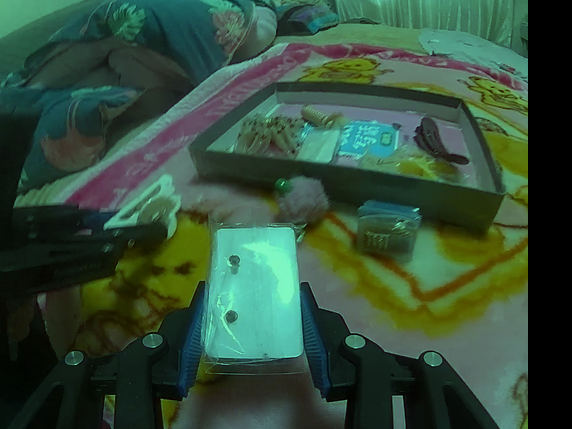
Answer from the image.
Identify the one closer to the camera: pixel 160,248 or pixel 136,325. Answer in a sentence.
Pixel 136,325 is nearer.
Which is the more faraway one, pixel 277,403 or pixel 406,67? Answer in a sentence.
Pixel 406,67, it's more distant.
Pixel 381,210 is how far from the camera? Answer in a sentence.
It's about 6.7 inches away.
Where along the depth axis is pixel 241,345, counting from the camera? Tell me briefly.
Around 3.7 inches.
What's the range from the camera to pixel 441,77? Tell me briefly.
17.3 inches.
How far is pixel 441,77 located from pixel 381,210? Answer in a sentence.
The distance is about 20.2 inches.
